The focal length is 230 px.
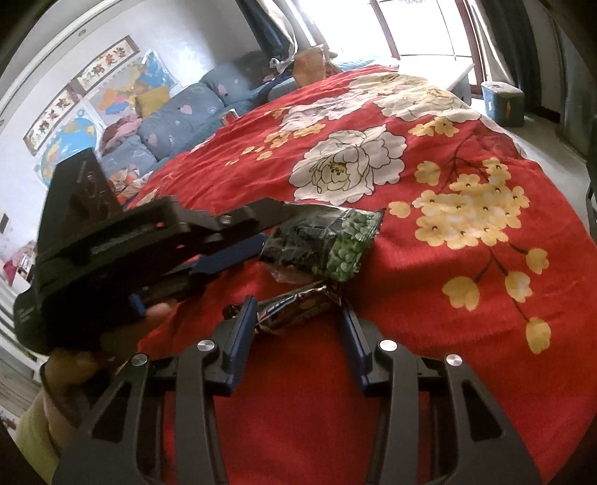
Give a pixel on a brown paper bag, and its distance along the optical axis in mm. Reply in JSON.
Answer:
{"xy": [310, 62], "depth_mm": 655}

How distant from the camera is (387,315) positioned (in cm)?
9.8

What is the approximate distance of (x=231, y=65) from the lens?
2.03 meters

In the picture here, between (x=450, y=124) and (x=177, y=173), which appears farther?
(x=177, y=173)

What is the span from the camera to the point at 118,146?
1.69m

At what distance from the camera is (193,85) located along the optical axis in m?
1.97

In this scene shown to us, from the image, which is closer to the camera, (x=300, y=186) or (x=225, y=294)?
(x=225, y=294)

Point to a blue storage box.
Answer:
(502, 101)

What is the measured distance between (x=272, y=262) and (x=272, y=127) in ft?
1.02

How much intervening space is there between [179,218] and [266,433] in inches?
4.15

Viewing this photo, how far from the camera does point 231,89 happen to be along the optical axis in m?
2.08

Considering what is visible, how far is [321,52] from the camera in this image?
2.096 feet

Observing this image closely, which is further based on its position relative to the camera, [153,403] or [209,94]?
[209,94]

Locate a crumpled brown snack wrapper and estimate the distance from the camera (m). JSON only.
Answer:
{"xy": [295, 308], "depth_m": 0.113}

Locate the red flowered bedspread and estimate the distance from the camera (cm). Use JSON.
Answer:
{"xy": [429, 299], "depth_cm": 9.0}

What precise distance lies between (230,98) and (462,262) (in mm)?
2727

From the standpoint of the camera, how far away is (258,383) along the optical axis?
104 mm

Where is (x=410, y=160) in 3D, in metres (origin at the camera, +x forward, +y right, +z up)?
(0.153, 0.088, 0.066)

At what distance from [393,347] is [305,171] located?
0.17 meters

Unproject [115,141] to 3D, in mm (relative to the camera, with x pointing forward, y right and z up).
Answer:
(1684, -1939, 1120)

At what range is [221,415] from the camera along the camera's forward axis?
9.7 cm
